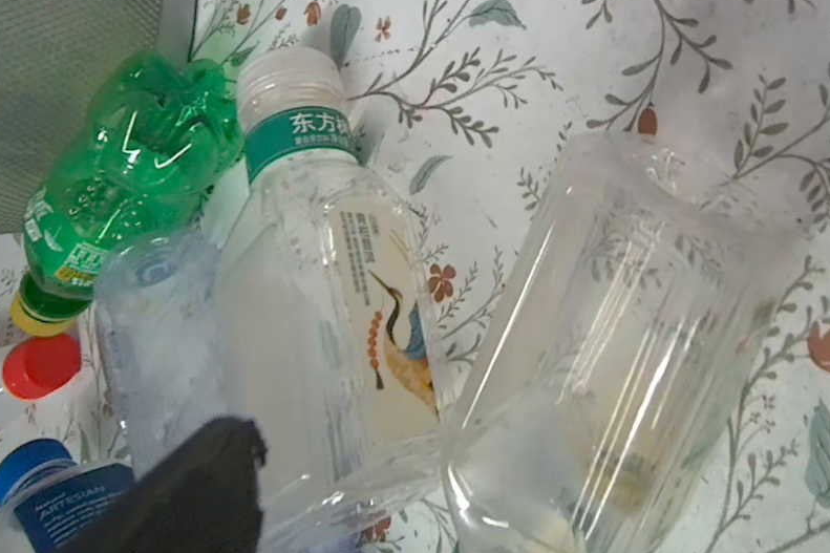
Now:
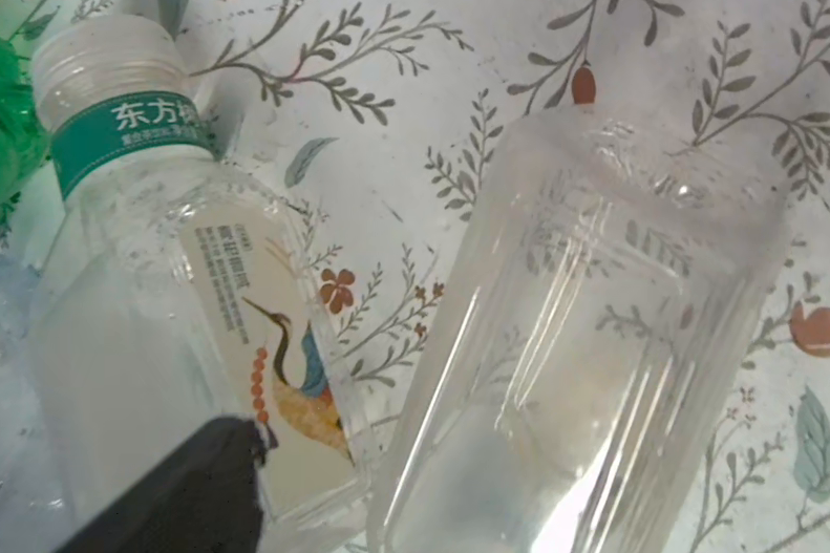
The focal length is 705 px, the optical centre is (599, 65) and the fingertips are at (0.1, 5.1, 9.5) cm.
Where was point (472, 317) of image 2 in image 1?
[527, 302]
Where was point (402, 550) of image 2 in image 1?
[470, 506]
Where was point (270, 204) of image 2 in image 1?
[396, 206]
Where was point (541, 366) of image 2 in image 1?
[596, 360]
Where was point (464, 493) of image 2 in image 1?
[525, 465]
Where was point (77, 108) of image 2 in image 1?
[265, 114]
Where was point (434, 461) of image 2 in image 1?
[498, 434]
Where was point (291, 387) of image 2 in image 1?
[397, 347]
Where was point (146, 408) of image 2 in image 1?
[290, 358]
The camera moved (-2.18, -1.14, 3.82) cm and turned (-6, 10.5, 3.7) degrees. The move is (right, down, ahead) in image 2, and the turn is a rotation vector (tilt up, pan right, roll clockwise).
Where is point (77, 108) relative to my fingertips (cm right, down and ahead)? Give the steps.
In image 1: (265, 114)
Lens distortion: small
Without the rotation = (265, 114) rotated by (6, -10.5, -3.7) degrees = (93, 70)
Shift in y = 70 - 108 = -38 px
Pixels from centre = 70 - 65 = 5 px
Depth = (focal length × move down - pixels from centre × move ahead) / shift = (705 × (-1.14) - 5 × 3.82) / (-38) = (-803.7 - 19.1) / (-38) = -822.8 / (-38) = 21.7 cm
Right of the camera = (x - centre x) × depth / focal length = (77 - 599) × 21.7 / 705 = -16.1 cm
Down from the camera = (y - centre y) × depth / focal length = (108 - 65) × 21.7 / 705 = 1.3 cm
Offset = (right, down, depth) - fingertips = (-16.1, 1.3, 21.7) - (0.1, 5.1, 9.5) = (-16.2, -3.8, 12.2) cm
Between the fingers? no
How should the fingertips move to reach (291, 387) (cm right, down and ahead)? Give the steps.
In image 1: (397, 347)
Lens distortion: small
Without the rotation = (397, 347) rotated by (6, -10.5, -3.7) degrees = (276, 298)
Shift in y = 298 - 387 = -89 px
Pixels from centre = 298 - 65 = 233 px
Depth = (focal length × move down - pixels from centre × move ahead) / shift = (705 × (-1.14) - 233 × 3.82) / (-89) = (-803.7 - 890.06) / (-89) = -1693.76 / (-89) = 19.0 cm
Right of the camera ≈ -8.3 cm
Down from the camera ≈ 8.1 cm
Offset = (right, down, depth) - fingertips = (-8.3, 8.1, 19.0) - (0.1, 5.1, 9.5) = (-8.4, 3.0, 9.5) cm
Between the fingers? no
